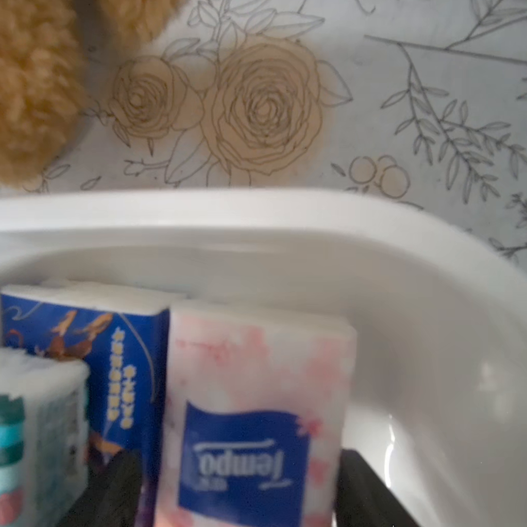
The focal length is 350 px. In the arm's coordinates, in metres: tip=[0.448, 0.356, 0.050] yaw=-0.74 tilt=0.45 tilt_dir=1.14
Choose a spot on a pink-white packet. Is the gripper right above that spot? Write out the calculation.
Pink-white packet: pixel (259, 364)
Spot straight below the gripper: (237, 469)
Offset right in the picture ≈ 0.006 m
Offset up in the picture ≈ 0.029 m
Picture right, in the arm's axes = (cos(yaw), sin(yaw)) = (cos(-0.74), sin(-0.74)) = (0.738, -0.674)
Picture up, in the arm's axes = (-sin(yaw), cos(yaw)) = (0.674, 0.738)
Move = offset right × picture right + offset up × picture up = 0.006 × (0.738, -0.674) + 0.029 × (0.674, 0.738) = (0.024, 0.017) m
Target = tip + move = (0.448, 0.356) + (0.024, 0.017) = (0.472, 0.373) m
Length of the move = √(0.024² + 0.017²) = 0.029 m
Lined up (within 0.02 m)? 0.029 ≥ 0.02, so no
